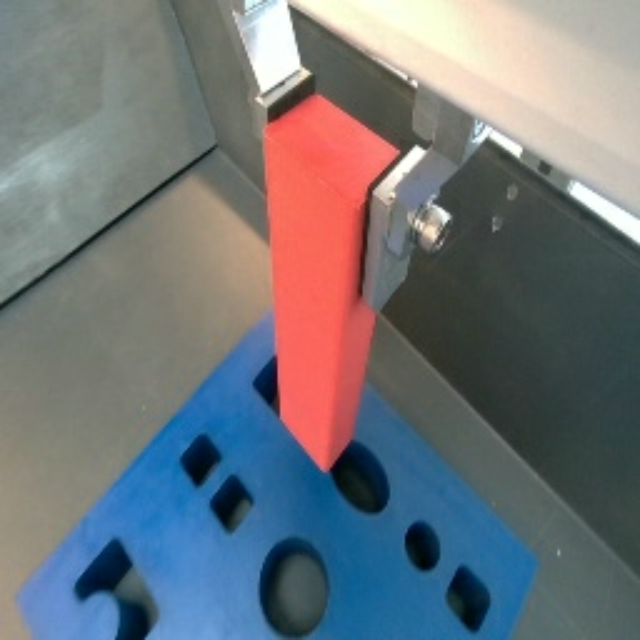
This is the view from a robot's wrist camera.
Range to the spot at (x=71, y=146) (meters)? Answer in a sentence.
From where the picture was taken, the spot at (x=71, y=146) is about 0.404 m away.
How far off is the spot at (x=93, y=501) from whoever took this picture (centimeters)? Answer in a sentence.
From the lens, the spot at (x=93, y=501) is about 30.3 cm away.
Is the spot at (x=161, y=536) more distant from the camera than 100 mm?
Yes.
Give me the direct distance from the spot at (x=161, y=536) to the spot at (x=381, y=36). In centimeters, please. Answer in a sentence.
A straight line from the spot at (x=161, y=536) to the spot at (x=381, y=36) would be 24.8 cm long.
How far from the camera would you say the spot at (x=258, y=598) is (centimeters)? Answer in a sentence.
The spot at (x=258, y=598) has a depth from the camera of 23.2 cm.
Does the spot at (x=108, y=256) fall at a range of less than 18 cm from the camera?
No.
